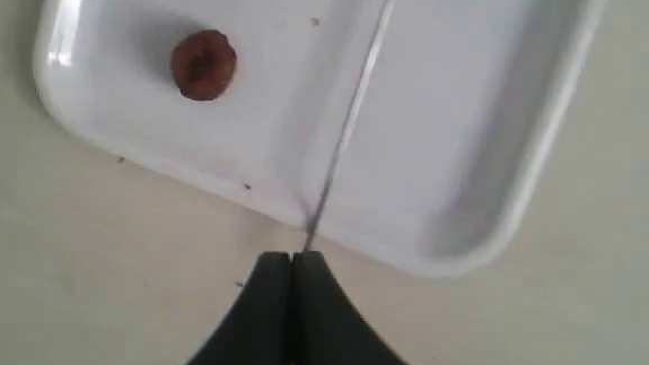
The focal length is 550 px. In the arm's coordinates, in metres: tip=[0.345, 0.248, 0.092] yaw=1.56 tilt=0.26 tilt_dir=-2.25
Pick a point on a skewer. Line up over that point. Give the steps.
Skewer: pixel (361, 81)
Going straight down, the gripper lands at: (339, 172)
Error right in the image ~ 0.007 m
Error up in the image ~ 0.036 m
Image right, in the arm's axes = (cos(yaw), sin(yaw)) = (cos(1.56), sin(1.56)) = (0.011, 1.000)
Image up, in the arm's axes = (-sin(yaw), cos(yaw)) = (-1.000, 0.011)
Move = error right * image right + error up * image up = 0.007 * (0.011, 1.000) + 0.036 * (-1.000, 0.011) = (-0.036, 0.007) m
New position = tip + move = (0.345, 0.248) + (-0.036, 0.007) = (0.309, 0.255) m
Distance to move = sqrt((-0.036)**2 + 0.007**2) = 0.037 m
Lined up already (within 0.02 m)? 0.037 >= 0.02, so no
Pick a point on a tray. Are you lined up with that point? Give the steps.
Tray: pixel (468, 59)
Going straight down, the gripper lands at: (339, 172)
Error right in the image ~ 0.046 m
Error up in the image ~ 0.046 m
Image right, in the arm's axes = (cos(yaw), sin(yaw)) = (cos(1.56), sin(1.56)) = (0.011, 1.000)
Image up, in the arm's axes = (-sin(yaw), cos(yaw)) = (-1.000, 0.011)
Move = error right * image right + error up * image up = 0.046 * (0.011, 1.000) + 0.046 * (-1.000, 0.011) = (-0.045, 0.047) m
New position = tip + move = (0.345, 0.248) + (-0.045, 0.047) = (0.300, 0.295) m
Distance to move = sqrt((-0.045)**2 + 0.047**2) = 0.065 m
Lined up (within 0.02 m)? 0.065 >= 0.02, so no
